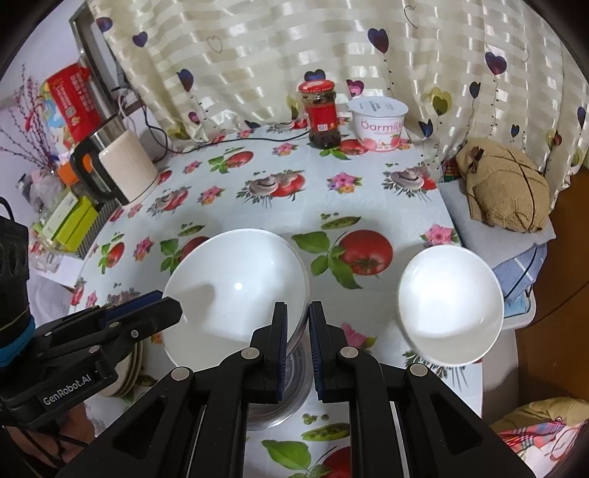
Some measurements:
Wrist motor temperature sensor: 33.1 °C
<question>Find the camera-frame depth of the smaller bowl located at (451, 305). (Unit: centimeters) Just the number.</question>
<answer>18.7</answer>
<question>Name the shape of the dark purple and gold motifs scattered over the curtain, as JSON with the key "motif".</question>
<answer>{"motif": "heart"}</answer>
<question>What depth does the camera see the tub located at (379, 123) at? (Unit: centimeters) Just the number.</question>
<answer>32.8</answer>
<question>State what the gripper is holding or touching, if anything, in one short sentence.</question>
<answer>The gripper is holding a white bowl by its rim.</answer>
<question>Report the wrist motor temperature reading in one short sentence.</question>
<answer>The wrist motor temperature is 33.1 °C.</answer>
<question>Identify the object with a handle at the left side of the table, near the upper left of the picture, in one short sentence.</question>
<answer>It is a white kettle with a black handle.</answer>
